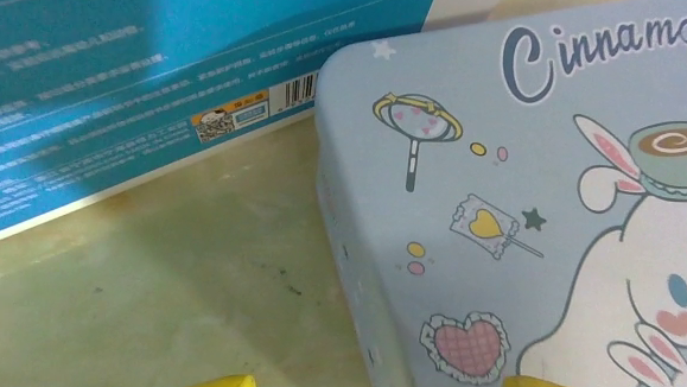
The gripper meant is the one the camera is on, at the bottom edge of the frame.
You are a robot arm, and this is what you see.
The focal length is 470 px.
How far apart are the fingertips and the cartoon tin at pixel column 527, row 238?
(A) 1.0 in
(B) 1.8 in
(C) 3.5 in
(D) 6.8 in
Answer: B
